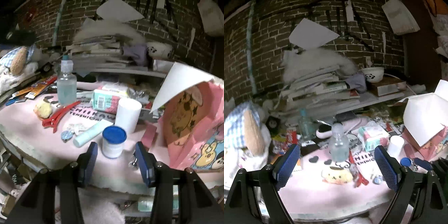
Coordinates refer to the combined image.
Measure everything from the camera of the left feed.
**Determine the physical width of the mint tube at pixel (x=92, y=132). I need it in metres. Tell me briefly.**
About 0.018 m.

